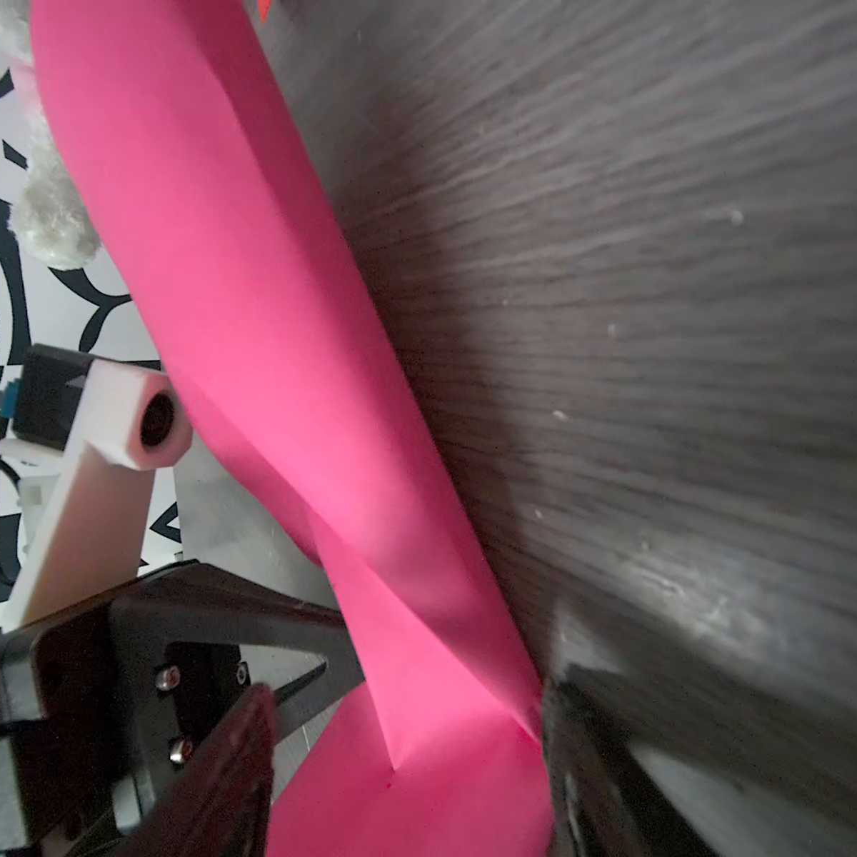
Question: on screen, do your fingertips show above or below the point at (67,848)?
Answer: above

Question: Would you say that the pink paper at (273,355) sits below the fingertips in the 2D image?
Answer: no

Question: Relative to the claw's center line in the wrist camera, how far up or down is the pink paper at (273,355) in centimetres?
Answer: up: 5.7

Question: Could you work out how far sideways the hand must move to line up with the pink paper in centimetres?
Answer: left: 3.2

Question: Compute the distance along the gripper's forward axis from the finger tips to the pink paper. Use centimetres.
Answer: 3.2

